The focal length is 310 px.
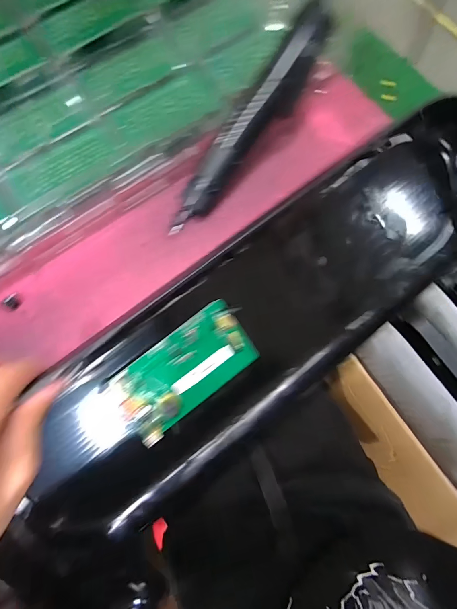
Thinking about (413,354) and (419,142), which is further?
(413,354)

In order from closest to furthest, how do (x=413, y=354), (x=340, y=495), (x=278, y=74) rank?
(x=278, y=74)
(x=340, y=495)
(x=413, y=354)

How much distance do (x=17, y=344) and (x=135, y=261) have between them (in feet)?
0.436

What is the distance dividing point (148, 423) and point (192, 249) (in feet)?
0.560

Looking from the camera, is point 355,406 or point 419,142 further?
point 355,406

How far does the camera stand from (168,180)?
31.4 centimetres

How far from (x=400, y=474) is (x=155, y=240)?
544 millimetres

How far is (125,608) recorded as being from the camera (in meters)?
0.252

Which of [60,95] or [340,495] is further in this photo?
[340,495]

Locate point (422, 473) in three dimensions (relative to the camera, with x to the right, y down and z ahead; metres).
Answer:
(0.298, 0.263, 0.509)

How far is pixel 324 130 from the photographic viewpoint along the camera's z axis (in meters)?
0.351

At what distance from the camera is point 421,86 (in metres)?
0.389

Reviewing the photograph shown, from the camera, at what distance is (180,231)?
1.034 feet

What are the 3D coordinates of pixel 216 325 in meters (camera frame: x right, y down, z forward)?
(-0.010, 0.016, 0.244)

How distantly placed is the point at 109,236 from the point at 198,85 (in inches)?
7.29

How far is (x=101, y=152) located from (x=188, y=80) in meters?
0.125

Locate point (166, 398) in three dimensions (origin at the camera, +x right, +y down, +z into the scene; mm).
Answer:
(-49, 73, 242)

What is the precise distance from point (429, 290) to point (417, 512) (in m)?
0.386

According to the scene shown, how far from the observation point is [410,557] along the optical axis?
1.070 feet

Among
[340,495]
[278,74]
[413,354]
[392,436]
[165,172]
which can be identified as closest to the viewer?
[278,74]

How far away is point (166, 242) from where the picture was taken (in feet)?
1.045

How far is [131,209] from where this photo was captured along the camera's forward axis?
0.310 metres

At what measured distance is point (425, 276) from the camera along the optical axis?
31.0cm
